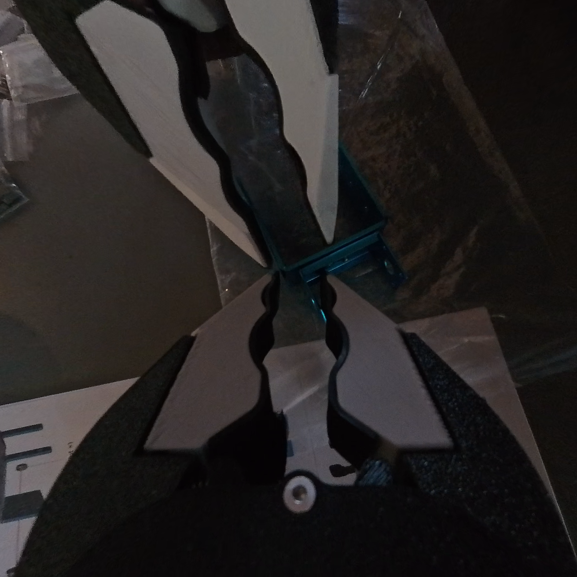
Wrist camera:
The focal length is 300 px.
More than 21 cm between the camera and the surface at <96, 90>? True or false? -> false
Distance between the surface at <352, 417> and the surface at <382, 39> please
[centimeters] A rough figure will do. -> It's about 24 cm.
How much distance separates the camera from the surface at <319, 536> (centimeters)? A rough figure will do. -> Looks like 4 cm.
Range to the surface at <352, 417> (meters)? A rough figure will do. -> It's about 0.07 m away.
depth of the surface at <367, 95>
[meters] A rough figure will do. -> Close to 0.19 m.
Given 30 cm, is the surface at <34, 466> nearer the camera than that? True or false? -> true
